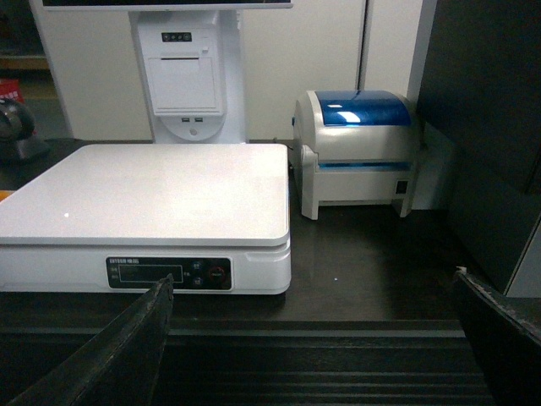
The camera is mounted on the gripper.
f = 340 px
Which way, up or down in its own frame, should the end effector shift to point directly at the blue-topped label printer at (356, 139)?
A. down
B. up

A

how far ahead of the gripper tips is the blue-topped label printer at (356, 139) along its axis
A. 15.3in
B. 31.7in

A

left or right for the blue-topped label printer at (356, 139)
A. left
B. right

B

